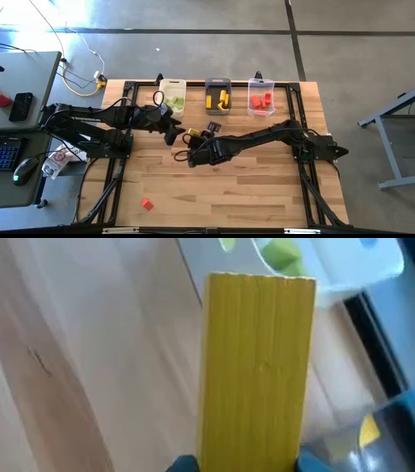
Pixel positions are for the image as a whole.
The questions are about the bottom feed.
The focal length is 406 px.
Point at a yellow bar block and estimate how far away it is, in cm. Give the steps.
Location: (259, 390)
Edge pixels: (198, 420), (299, 425)
Size in pixels = √((299 − 198)² + (425 − 420)²) = 101 px
Physical size ≈ 2.4 cm
Depth = focal length × physical size ÷ size in pixels = 406 × 2.4 ÷ 101 = 9.6 cm
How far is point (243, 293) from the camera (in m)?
0.09
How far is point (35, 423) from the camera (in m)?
0.24
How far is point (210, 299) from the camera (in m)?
0.09
